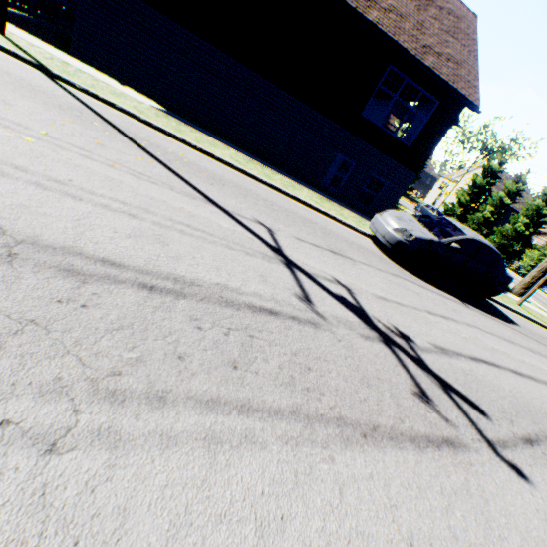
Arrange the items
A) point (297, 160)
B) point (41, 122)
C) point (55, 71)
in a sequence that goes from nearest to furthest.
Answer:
point (41, 122) → point (55, 71) → point (297, 160)

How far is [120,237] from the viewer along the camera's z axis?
3177 millimetres

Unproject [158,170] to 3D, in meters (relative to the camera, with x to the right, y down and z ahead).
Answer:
(-1.94, -1.72, 5.50)

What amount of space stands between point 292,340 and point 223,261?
4.34ft

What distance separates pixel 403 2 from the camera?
14255mm

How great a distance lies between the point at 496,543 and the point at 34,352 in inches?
135

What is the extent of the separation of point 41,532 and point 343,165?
25.9 m

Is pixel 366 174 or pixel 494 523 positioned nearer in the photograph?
pixel 494 523

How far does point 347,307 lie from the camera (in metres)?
4.55

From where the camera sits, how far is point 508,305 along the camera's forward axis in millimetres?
12250

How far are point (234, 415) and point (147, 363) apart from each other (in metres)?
0.67

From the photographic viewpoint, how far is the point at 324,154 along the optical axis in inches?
592

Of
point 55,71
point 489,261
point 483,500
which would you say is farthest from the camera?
point 489,261

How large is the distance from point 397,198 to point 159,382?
1665cm

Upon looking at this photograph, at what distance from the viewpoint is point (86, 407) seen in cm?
166

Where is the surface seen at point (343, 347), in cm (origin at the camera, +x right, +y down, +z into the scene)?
(79, 84, 355)

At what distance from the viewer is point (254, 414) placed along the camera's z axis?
2.14 meters

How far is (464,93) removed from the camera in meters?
14.3

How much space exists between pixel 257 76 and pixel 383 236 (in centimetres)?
894

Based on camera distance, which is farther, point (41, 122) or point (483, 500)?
point (41, 122)

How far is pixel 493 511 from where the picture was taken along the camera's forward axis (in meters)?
2.53

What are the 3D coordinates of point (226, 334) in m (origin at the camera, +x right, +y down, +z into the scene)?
(-0.40, 0.53, 2.72)

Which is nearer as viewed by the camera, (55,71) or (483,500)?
(483,500)
